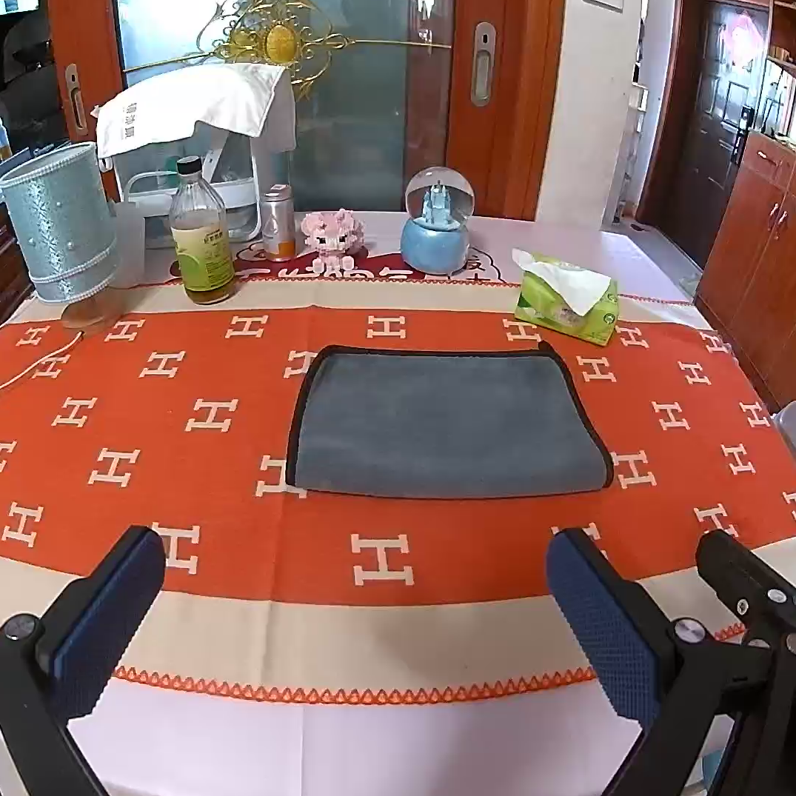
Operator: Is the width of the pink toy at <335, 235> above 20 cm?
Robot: no
